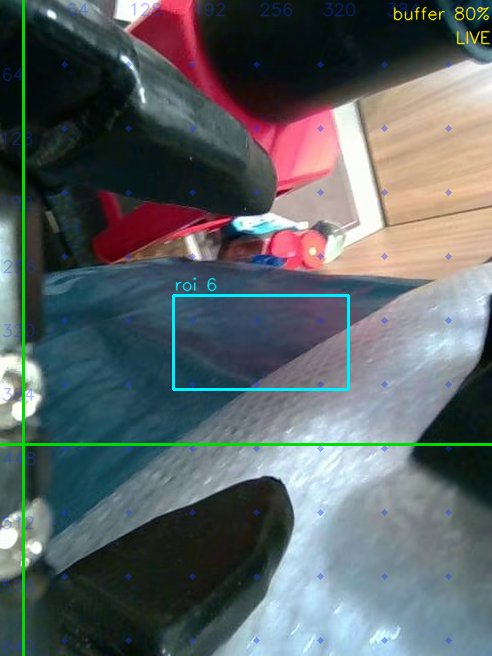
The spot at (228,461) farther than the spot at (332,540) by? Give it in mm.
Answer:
48
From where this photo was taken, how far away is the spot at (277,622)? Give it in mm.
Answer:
96
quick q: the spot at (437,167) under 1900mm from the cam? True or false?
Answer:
true
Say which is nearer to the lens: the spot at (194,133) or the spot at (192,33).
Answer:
spot at (194,133)
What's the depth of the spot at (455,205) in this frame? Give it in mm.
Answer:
1033
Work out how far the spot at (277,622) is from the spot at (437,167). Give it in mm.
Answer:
1186
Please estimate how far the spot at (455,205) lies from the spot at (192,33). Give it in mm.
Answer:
801
